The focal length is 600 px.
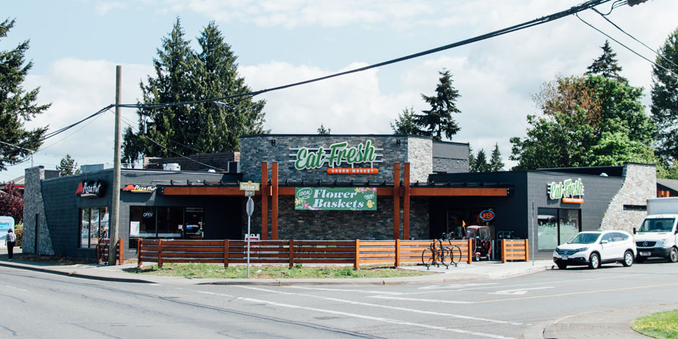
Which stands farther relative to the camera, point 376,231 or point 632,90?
point 632,90

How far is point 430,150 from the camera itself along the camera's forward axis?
33250mm

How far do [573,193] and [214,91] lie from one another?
123 feet

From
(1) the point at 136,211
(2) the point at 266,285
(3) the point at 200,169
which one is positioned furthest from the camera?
(3) the point at 200,169

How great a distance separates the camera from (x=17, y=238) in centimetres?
4703

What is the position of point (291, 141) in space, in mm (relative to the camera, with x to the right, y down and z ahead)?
(-2507, -1512, 31953)

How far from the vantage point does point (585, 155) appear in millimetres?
49781

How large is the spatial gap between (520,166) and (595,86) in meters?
10.7

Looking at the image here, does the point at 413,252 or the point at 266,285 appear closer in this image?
the point at 266,285

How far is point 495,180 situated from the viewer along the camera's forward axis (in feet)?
101

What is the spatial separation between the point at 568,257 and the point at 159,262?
16906mm

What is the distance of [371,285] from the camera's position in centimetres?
2008

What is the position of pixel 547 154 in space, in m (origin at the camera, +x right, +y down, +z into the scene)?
(18.01, -1.28, 52.12)

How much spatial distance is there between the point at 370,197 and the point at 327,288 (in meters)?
11.0

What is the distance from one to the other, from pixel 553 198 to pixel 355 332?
2264 cm

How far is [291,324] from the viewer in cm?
1159

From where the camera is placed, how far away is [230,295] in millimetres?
17125

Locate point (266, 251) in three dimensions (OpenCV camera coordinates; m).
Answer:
(-2.89, 3.27, 24.03)

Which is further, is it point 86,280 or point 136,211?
point 136,211

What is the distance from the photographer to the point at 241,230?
32.9 m

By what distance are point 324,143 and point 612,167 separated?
17.7m

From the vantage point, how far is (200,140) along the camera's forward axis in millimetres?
57562

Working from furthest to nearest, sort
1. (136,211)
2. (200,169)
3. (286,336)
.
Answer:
(200,169), (136,211), (286,336)
